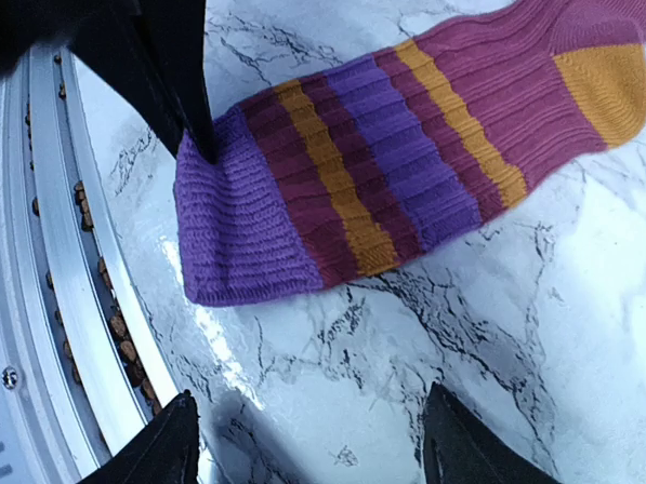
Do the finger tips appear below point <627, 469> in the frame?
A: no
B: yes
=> A: no
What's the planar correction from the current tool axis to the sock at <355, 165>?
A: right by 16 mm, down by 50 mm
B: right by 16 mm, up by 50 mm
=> B: right by 16 mm, up by 50 mm
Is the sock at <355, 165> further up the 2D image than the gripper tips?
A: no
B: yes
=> B: yes
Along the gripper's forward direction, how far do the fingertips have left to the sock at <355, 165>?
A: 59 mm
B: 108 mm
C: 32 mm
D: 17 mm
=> A: 59 mm
